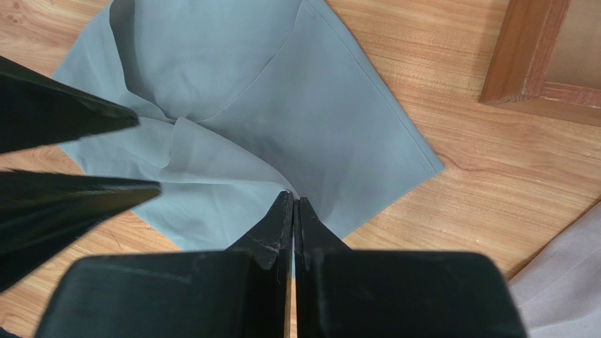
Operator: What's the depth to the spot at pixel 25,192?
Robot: About 103 mm
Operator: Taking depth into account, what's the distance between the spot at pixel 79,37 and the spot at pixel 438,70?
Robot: About 234 mm
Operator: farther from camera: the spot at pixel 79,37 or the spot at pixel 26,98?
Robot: The spot at pixel 79,37
